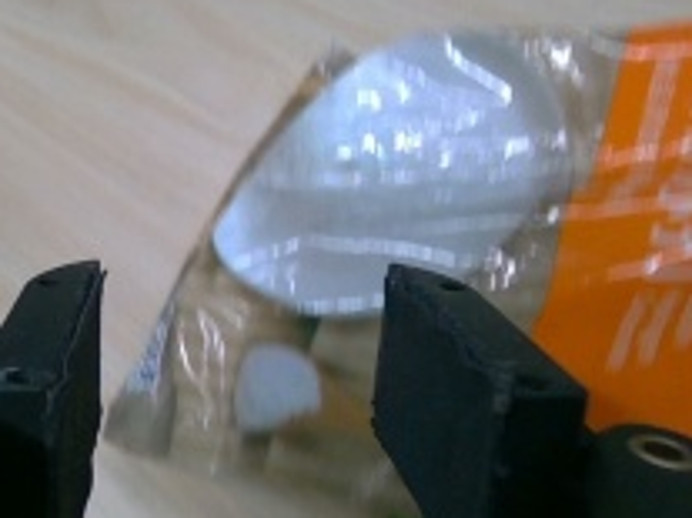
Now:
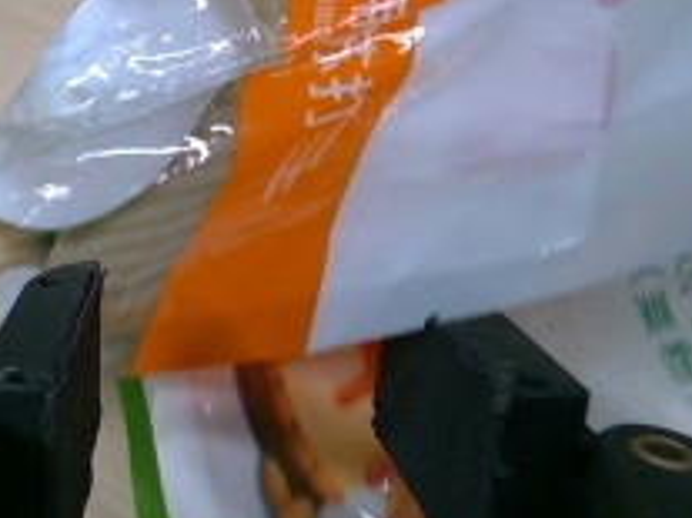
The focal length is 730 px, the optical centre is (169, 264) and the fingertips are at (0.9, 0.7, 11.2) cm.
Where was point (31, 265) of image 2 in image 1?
[290, 344]
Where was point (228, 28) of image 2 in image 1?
[531, 125]
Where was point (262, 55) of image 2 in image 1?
[568, 163]
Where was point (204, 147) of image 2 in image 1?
[512, 266]
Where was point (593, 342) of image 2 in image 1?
out of view
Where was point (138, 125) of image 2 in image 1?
[426, 221]
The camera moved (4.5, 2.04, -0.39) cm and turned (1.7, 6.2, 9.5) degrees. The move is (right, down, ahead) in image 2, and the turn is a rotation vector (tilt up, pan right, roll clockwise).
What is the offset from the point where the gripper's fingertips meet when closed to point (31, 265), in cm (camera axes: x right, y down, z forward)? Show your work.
Match in image 1: (290, 344)
Lens distortion: small
Corrected for the turn = (290, 344) rotated by (-1.7, -6.2, -9.5) degrees = (224, 350)
Shift in x = 224 − 31 = 193 px
Pixels from centre = 224 − 169 = 55 px
Depth = (focal length × move right − pixels from centre × move ahead) / shift = (730 × 4.5 − 55 × (-0.39)) / 193 = (3285 − (-21.45)) / 193 = 3306.45 / 193 = 17.1 cm
Right of the camera = (x − centre x) × depth / focal length = (31 − 169) × 17.1 / 730 = -3.2 cm
Down from the camera = (y − centre y) × depth / focal length = (265 − 264) × 17.1 / 730 = 0.0 cm
From the fingertips = (right, down, depth) − fingertips = (-3.2, 0.0, 17.1) − (0.9, 0.7, 11.2) = (-4.1, -0.7, 5.9) cm
Between the fingers? no
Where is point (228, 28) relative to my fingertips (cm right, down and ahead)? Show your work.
Match in image 1: (531, 125)
Lens distortion: small
Corrected for the turn = (531, 125) rotated by (-1.7, -6.2, -9.5) degrees = (411, 104)
Shift in x = 411 − 228 = 183 px
Pixels from centre = 411 − 169 = 242 px
Depth = (focal length × move right − pixels from centre × move ahead) / shift = (730 × 4.5 − 242 × (-0.39)) / 183 = (3285 − (-94.38)) / 183 = 3379.38 / 183 = 18.5 cm
Right of the camera = (x − centre x) × depth / focal length = (228 − 169) × 18.5 / 730 = 1.5 cm
Down from the camera = (y − centre y) × depth / focal length = (28 − 264) × 18.5 / 730 = -6.0 cm
From the fingertips = (right, down, depth) − fingertips = (1.5, -6.0, 18.5) − (0.9, 0.7, 11.2) = (0.6, -6.7, 7.3) cm
Between the fingers? no
